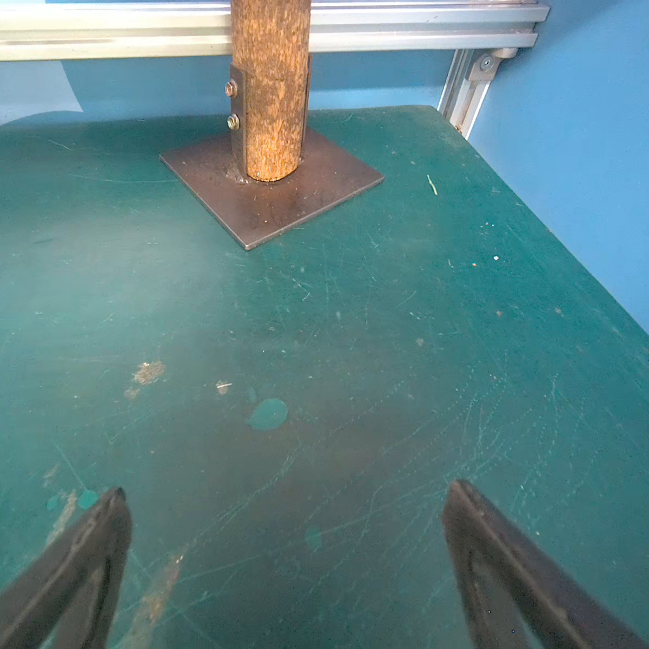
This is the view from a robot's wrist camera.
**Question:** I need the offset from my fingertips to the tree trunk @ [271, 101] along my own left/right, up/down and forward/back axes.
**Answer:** To get to the tree trunk @ [271, 101]: 0.9 centimetres left, 9.3 centimetres up and 24.1 centimetres forward.

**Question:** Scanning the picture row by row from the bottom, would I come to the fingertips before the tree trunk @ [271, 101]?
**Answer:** Yes.

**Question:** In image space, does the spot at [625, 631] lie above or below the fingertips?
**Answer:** In the picture, the spot at [625, 631] is below the fingertips.

